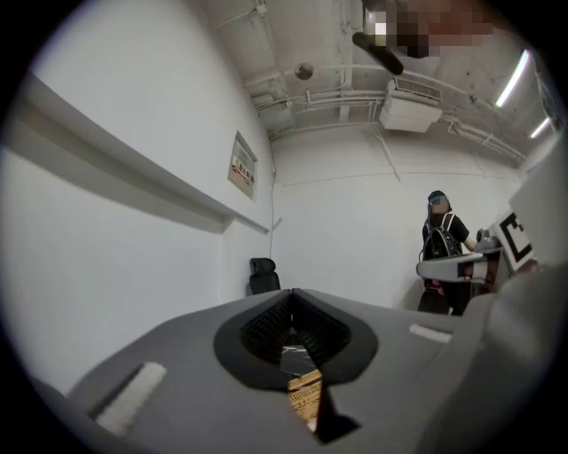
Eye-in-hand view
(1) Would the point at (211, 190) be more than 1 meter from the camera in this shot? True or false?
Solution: False
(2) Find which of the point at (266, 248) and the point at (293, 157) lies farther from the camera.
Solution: point at (293, 157)
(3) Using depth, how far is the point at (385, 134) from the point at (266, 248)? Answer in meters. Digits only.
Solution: 2.54
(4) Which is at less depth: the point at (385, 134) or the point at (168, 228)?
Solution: point at (168, 228)
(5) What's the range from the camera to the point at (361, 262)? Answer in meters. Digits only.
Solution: 1.35
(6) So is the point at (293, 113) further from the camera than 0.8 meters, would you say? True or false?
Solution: True
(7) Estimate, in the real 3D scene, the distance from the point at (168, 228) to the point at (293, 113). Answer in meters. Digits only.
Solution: 2.03
